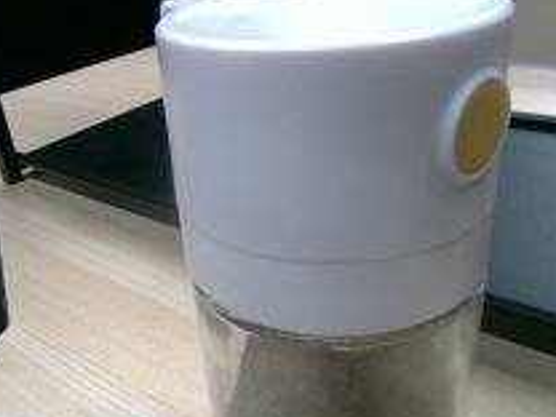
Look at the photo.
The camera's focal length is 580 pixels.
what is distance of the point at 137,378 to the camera ~0.217m.
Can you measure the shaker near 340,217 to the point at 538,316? ~0.155m.
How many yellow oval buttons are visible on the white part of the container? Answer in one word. One
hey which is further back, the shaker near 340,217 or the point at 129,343 The point at 129,343.
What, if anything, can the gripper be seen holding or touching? The gripper cannot be seen holding or touching anything.
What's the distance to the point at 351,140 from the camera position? ~0.089m.
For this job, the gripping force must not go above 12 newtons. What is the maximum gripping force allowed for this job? The maximum gripping force allowed is 12 newtons.
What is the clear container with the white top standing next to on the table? It is standing next to a low black stand.
